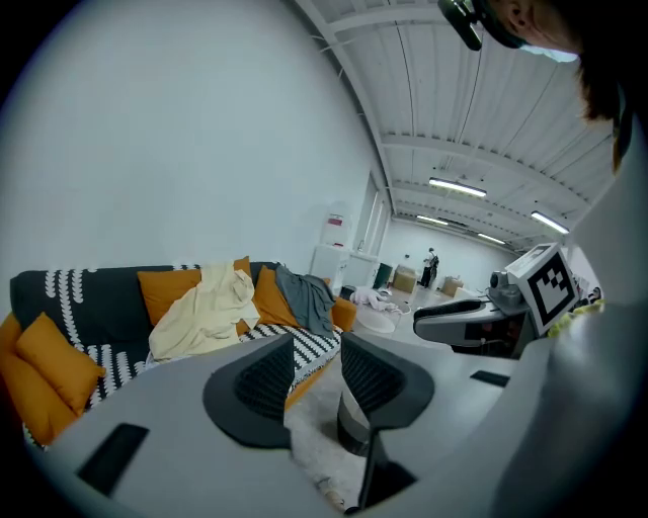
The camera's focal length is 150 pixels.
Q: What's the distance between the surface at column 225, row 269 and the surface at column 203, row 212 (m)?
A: It's about 0.319 metres.
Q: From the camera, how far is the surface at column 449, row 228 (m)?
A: Its depth is about 4.433 metres.
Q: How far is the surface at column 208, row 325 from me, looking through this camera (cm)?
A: Roughly 47.2 centimetres.
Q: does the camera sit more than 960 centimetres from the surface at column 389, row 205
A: No.
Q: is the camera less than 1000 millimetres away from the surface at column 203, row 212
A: Yes.
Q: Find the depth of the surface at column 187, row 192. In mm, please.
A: Roughly 535 millimetres from the viewpoint.
